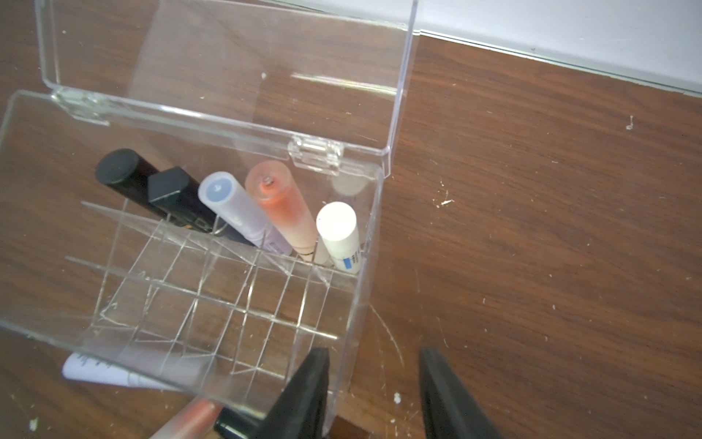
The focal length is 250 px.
Prompt: Is the gripper to the left of the organizer at (128, 266) in the image? Return a boolean.
Response: false

Prompt: What's the approach distance from the fingertips to the organizer at (128, 266) (mm)? Number only.
Response: 90

